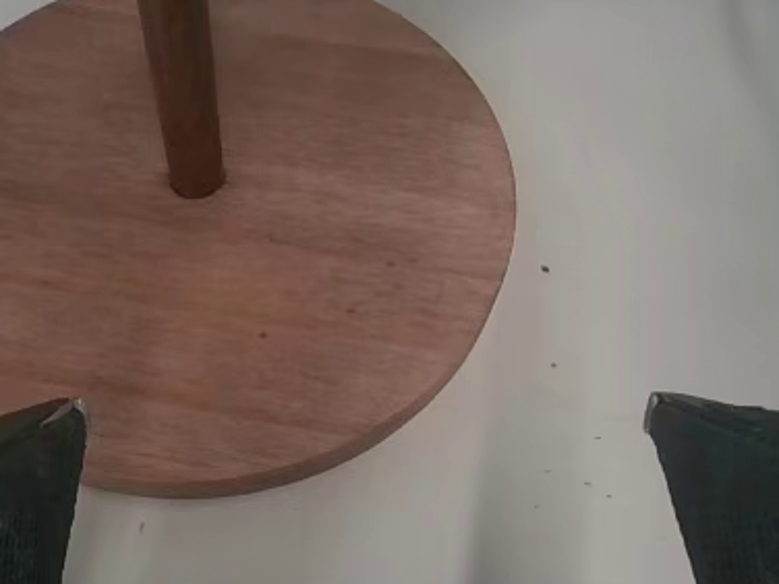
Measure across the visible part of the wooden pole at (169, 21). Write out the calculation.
Real span ≈ 1.2 cm
Opposite edges: (141, 26), (211, 14)
Span in pixels = √((211 − 141)² + (26 − 14)²) = 71 px
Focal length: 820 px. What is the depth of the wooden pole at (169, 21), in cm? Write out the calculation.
Distance = focal length × real span ÷ span in pixels = 820 × 1.2 ÷ 71 = 13.9 cm
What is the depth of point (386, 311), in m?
0.17
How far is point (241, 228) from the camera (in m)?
0.17
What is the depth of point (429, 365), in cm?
15.9
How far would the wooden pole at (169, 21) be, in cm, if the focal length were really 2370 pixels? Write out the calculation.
Distance = focal length × real span ÷ span in pixels = 2370 × 1.2 ÷ 71 = 40.1 cm
